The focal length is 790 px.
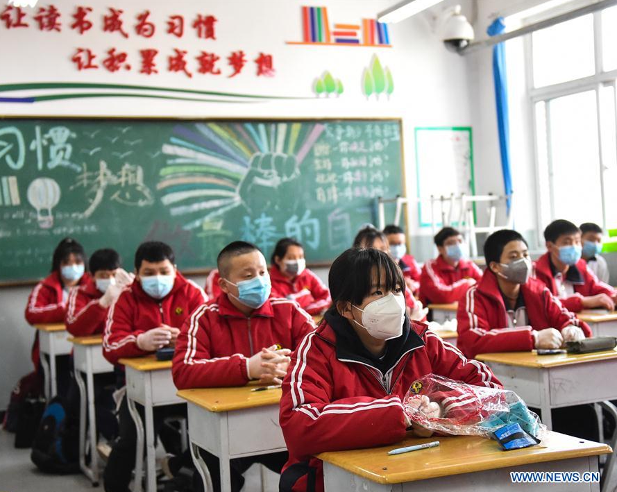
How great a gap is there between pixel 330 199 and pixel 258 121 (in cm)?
94

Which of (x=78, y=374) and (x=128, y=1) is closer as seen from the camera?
(x=78, y=374)

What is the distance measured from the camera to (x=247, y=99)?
22.0ft

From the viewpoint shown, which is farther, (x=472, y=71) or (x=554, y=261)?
(x=472, y=71)

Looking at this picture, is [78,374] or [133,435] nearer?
[133,435]

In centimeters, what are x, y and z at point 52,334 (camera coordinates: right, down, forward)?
(-166, 58, 510)

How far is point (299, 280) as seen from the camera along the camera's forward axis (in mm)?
5804

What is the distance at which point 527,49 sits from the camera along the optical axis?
7.50m

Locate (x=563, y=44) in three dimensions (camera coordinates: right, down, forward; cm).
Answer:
(230, -182, 712)

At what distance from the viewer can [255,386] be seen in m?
2.82

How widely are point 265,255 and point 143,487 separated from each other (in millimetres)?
3008

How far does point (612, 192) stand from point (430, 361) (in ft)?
16.8

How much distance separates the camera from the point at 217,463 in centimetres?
281

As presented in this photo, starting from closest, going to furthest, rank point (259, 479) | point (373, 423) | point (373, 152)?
point (373, 423)
point (259, 479)
point (373, 152)

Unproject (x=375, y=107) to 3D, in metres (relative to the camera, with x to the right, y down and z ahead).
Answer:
(0.62, -1.28, 7.24)

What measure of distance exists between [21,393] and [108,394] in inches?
55.4

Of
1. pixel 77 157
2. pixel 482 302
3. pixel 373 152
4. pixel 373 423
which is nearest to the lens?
pixel 373 423

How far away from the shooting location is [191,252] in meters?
6.47

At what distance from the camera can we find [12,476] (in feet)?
14.4

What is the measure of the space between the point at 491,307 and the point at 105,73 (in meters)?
4.00

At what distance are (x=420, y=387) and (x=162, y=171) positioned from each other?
4.71 m

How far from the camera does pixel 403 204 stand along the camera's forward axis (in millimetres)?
7271

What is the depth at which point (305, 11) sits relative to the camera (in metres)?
6.90
